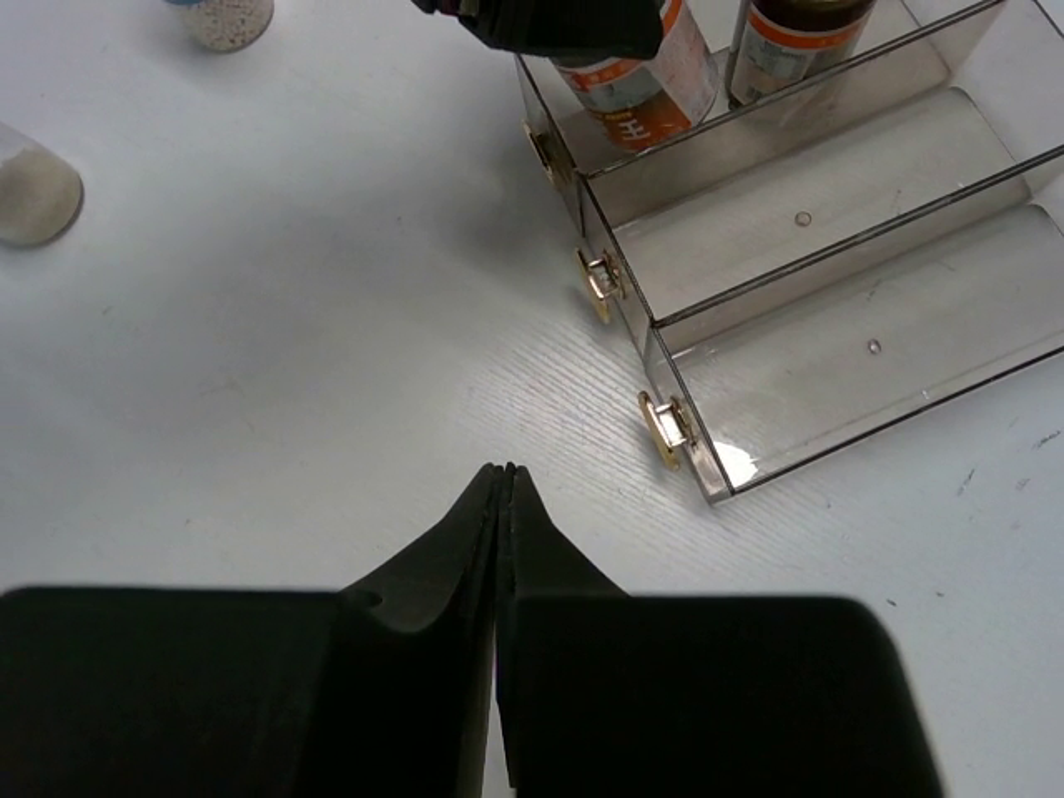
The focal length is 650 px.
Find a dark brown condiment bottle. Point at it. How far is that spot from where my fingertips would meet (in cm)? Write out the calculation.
Where the fingertips would meet: pixel (504, 481), depth ~ 14.9 cm
Dark brown condiment bottle: pixel (788, 40), depth ~ 30.2 cm
Forward = object depth - fingertip depth = 30.2 - 14.9 = 15.3 cm
Right of the fingertips ~ 12.7 cm
Down from the fingertips ~ -18.9 cm
Straight-line distance = sqrt(forward**2 + right**2 + down**2) = sqrt(15.3**2 + 12.7**2 + (-18.9)**2) = 27.4 cm
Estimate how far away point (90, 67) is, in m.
0.43
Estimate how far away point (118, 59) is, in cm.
43.3
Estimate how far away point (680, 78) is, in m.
0.28
